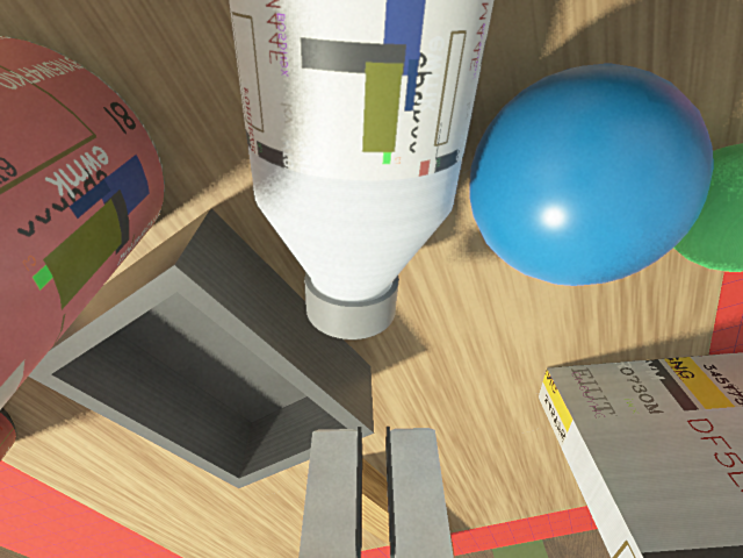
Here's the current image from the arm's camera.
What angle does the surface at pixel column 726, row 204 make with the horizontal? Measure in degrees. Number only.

61

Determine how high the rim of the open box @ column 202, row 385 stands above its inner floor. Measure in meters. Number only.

0.03

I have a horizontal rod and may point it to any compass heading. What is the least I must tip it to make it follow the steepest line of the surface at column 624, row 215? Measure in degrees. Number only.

10

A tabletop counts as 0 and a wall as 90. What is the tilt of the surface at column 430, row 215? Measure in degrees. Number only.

40

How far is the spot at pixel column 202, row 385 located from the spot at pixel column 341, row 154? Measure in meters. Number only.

0.15

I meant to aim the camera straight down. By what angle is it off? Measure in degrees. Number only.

37

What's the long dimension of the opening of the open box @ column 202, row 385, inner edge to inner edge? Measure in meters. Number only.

0.09

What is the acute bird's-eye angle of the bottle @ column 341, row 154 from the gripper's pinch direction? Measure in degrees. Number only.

86

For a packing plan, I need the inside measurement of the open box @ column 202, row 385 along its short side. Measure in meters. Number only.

0.06

